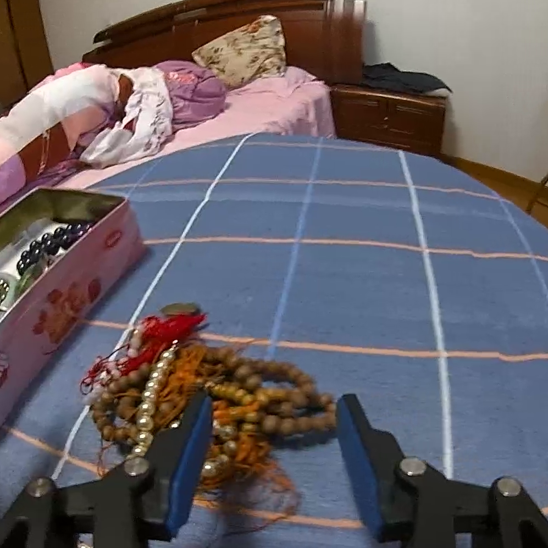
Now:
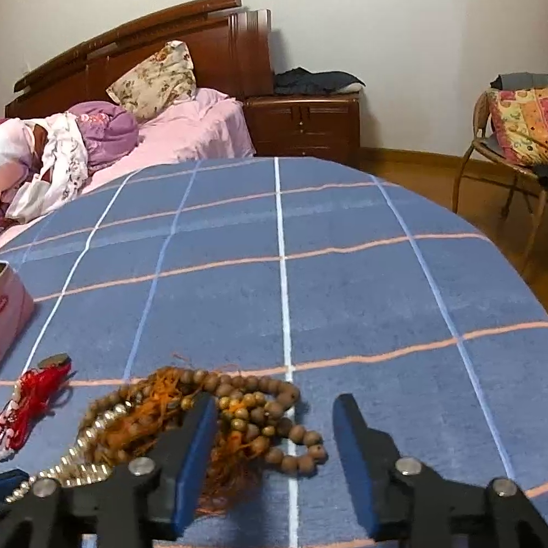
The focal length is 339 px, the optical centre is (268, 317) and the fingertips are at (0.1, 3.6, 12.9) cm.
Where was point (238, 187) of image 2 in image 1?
[368, 171]
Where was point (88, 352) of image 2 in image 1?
[222, 306]
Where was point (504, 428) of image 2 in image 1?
out of view
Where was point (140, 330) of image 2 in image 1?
[285, 292]
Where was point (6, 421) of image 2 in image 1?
[116, 368]
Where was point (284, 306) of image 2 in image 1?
[433, 296]
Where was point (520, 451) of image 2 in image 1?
out of view
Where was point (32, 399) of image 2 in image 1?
[155, 348]
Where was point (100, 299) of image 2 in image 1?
[229, 253]
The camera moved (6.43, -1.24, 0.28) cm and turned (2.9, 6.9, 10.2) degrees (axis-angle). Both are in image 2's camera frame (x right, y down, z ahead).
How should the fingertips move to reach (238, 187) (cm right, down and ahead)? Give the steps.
Same point in image 1: (368, 171)
Lens distortion: too large to triangulate
Depth ≈ 31.0 cm
Right of the camera ≈ -2.9 cm
Down from the camera ≈ -12.7 cm
Offset = (right, down, depth) − fingertips = (-2.9, -12.7, 31.0) − (0.1, 3.6, 12.9) = (-3.0, -16.3, 18.1) cm
Between the fingers? no
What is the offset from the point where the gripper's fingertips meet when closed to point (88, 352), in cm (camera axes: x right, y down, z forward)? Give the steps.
Same point in image 1: (222, 306)
Lens distortion: too large to triangulate
Depth ≈ 19.8 cm
Right of the camera ≈ -11.7 cm
Down from the camera ≈ 2.3 cm
Offset = (right, down, depth) − fingertips = (-11.7, 2.3, 19.8) − (0.1, 3.6, 12.9) = (-11.8, -1.3, 6.9) cm
Between the fingers? no
